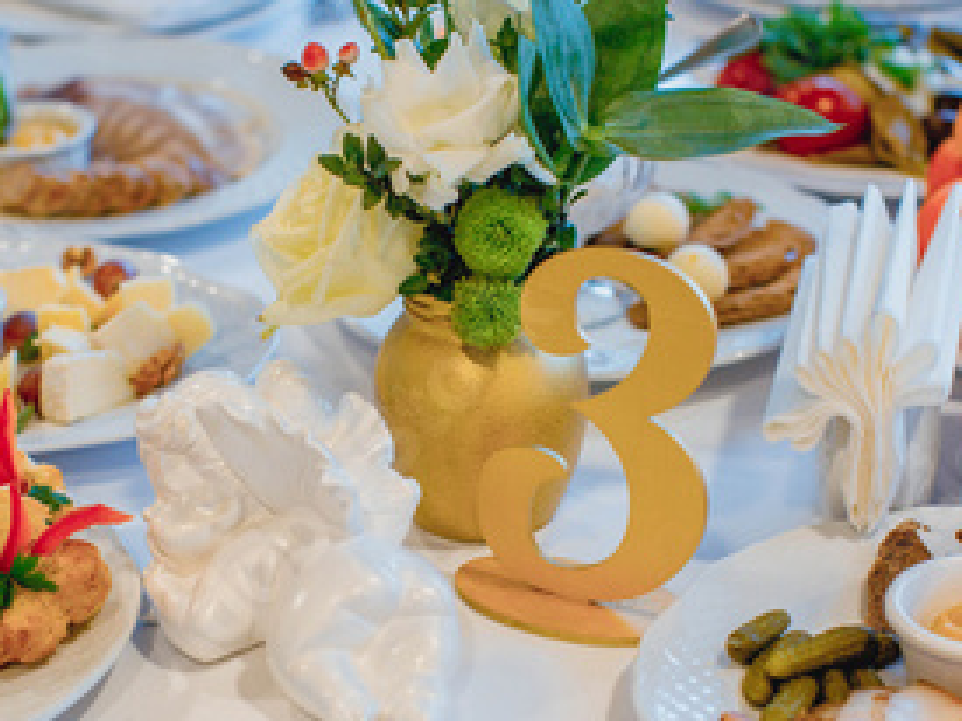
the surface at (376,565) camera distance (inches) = 32.5
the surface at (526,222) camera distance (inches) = 33.3
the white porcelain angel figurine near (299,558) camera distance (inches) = 32.7
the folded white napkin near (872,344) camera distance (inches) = 33.7
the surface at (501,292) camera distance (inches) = 34.0
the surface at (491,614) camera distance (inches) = 34.5
